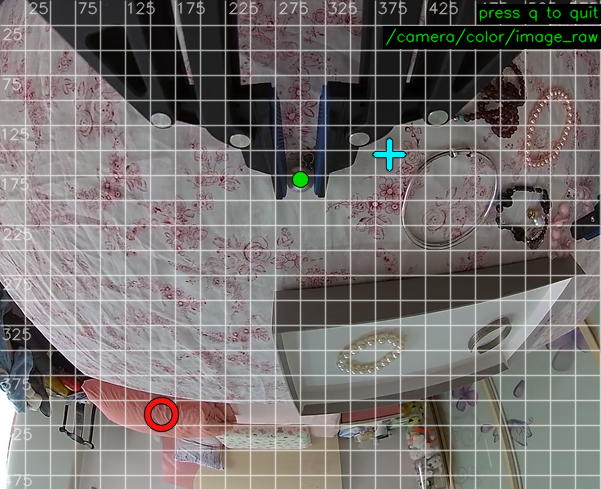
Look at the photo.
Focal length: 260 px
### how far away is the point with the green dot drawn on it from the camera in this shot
about 0.118 m

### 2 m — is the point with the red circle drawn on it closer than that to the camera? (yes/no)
yes

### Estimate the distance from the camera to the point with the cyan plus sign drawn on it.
about 0.121 m

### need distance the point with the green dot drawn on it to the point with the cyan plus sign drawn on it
about 0.048 m

